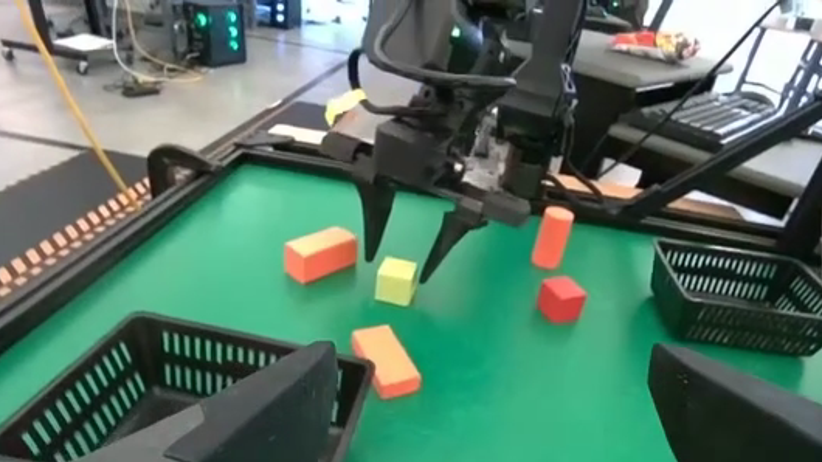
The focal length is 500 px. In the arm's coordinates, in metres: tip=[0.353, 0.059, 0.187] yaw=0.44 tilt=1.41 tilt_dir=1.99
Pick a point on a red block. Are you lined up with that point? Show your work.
Red block: pixel (560, 293)
Where the gripper would land if lowered vertically: below the picture
Gap right in the picture ≈ 0.109 m
Gap up in the picture ≈ 0.298 m
Picture right, in the arm's axes = (cos(yaw), sin(yaw)) = (cos(0.44), sin(0.44)) = (0.905, 0.426)
Picture up, in the arm's axes = (-sin(yaw), cos(yaw)) = (-0.426, 0.905)
Move = gap right × picture right + gap up × picture up = 0.109 × (0.905, 0.426) + 0.298 × (-0.426, 0.905) = (-0.028, 0.316) m
Goal = tip + move = (0.353, 0.059) + (-0.028, 0.316) = (0.325, 0.375) m
Length of the move = √((-0.028)² + 0.316²) = 0.317 m
Lined up (within 0.02 m)? 0.317 ≥ 0.02, so no
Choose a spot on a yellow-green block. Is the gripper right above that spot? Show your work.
Yellow-green block: pixel (399, 270)
Where the gripper would land if lowered vertically: below the picture
Gap right in the picture ≈ -0.034 m
Gap up in the picture ≈ 0.301 m
Picture right, in the arm's axes = (cos(yaw), sin(yaw)) = (cos(0.44), sin(0.44)) = (0.905, 0.426)
Picture up, in the arm's axes = (-sin(yaw), cos(yaw)) = (-0.426, 0.905)
Move = gap right × picture right + gap up × picture up = -0.034 × (0.905, 0.426) + 0.301 × (-0.426, 0.905) = (-0.159, 0.258) m
Goal = tip + move = (0.353, 0.059) + (-0.159, 0.258) = (0.194, 0.317) m
Length of the move = √((-0.159)² + 0.258²) = 0.303 m
Lined up (within 0.02 m)? 0.303 ≥ 0.02, so no
